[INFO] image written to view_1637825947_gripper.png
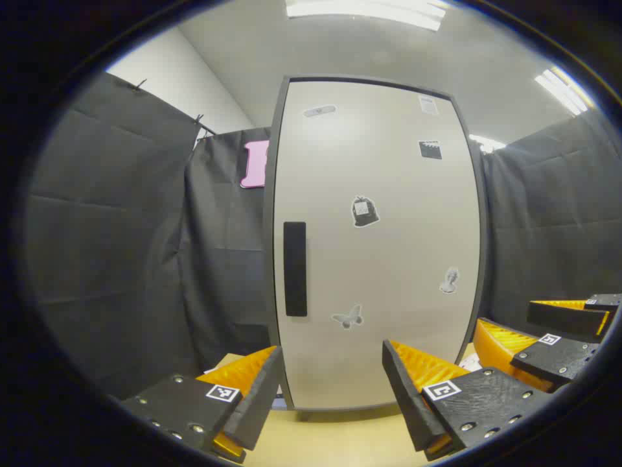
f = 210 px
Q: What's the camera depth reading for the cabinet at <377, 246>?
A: The distance between the lens and the cabinet at <377, 246> is 31 centimetres.
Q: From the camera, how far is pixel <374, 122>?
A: In camera coordinates, pixel <374, 122> has a depth of 32 centimetres.
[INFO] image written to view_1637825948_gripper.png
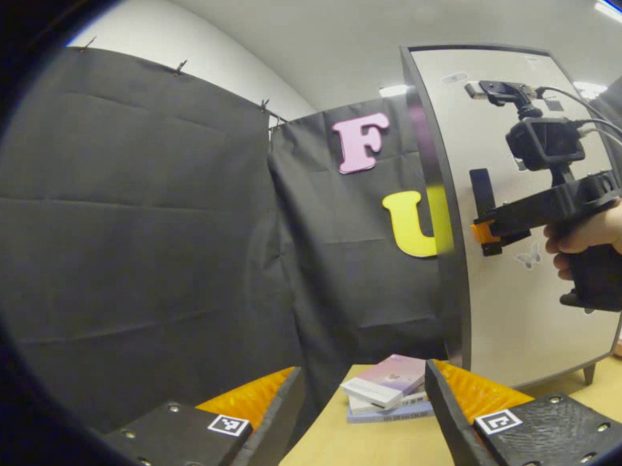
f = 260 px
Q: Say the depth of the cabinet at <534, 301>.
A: In camera coordinates, the cabinet at <534, 301> has a depth of 31 centimetres.
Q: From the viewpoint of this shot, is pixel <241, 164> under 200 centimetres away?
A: yes
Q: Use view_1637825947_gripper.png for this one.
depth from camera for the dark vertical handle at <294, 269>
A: In camera coordinates, the dark vertical handle at <294, 269> has a depth of 31 centimetres.
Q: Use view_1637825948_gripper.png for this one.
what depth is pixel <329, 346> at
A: The range from the camera to pixel <329, 346> is 108 centimetres.
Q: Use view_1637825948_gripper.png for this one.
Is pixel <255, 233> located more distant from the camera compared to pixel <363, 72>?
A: no
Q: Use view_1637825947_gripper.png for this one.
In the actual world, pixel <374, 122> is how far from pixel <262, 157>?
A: The segment joining pixel <374, 122> and pixel <262, 157> has a length of 88 centimetres.
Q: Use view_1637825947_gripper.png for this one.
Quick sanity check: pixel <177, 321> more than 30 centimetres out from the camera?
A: yes
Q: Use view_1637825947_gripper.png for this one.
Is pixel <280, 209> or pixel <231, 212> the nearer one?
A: Between pixel <280, 209> and pixel <231, 212>, the one more in the foreground is pixel <280, 209>.
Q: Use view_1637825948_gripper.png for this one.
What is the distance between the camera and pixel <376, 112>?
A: The estimated depth of pixel <376, 112> from the camera is 114 centimetres.
